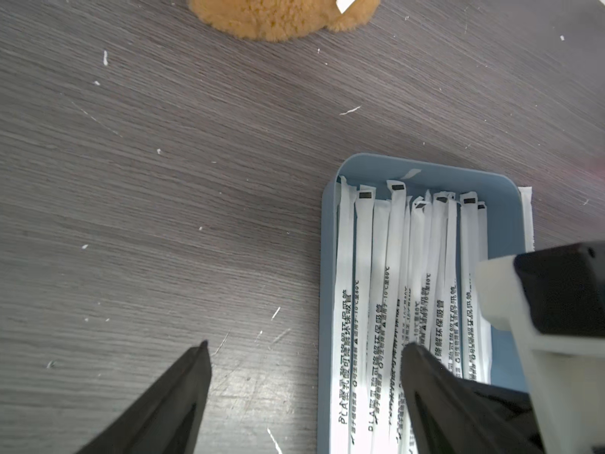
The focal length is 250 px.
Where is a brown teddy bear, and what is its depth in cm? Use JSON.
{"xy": [255, 19], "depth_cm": 18.2}
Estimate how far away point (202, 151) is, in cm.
18.8
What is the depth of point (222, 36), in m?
0.20
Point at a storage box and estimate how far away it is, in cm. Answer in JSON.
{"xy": [366, 169], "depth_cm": 20.2}
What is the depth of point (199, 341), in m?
0.17
